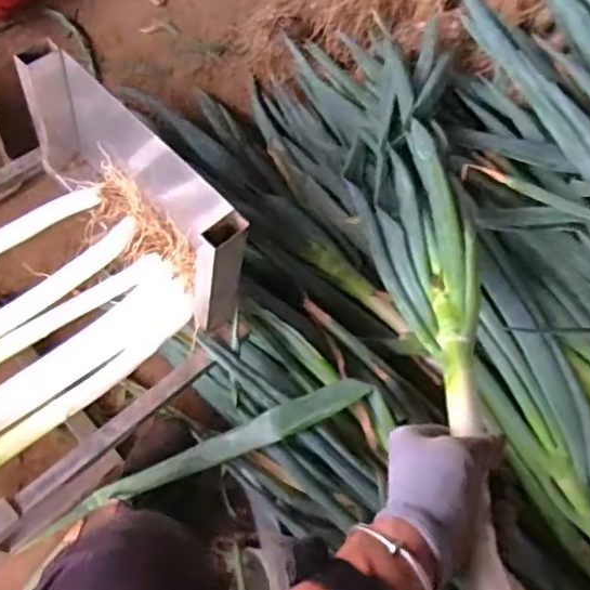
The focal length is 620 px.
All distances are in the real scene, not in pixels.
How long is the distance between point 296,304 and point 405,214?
0.174 metres

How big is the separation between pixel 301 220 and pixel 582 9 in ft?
1.273

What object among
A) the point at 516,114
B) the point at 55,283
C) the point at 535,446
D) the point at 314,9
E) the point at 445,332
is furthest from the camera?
the point at 314,9

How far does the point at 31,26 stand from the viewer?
101.7 cm

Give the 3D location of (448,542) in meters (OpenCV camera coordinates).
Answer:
(0.088, 0.144, 0.378)

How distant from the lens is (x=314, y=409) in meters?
0.618

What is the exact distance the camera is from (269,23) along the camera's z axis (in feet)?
3.280

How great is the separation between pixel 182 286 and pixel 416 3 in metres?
0.608

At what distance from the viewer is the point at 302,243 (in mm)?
795

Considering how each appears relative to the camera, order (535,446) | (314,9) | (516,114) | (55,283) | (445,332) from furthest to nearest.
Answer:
(314,9), (516,114), (535,446), (55,283), (445,332)

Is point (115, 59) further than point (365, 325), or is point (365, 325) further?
point (115, 59)

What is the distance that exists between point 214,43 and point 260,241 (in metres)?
0.470

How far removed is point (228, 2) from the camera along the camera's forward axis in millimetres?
1086

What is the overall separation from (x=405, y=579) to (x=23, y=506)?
354 mm

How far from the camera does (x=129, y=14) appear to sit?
1.060m

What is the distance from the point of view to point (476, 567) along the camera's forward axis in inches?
15.36

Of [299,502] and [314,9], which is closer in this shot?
[299,502]

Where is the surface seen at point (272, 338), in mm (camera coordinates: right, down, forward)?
(-27, 49, 714)

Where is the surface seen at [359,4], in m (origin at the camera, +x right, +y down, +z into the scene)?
(0.097, -0.441, 0.948)

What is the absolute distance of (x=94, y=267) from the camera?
636 millimetres

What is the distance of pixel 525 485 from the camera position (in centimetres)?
69.8

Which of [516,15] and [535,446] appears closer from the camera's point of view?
[535,446]
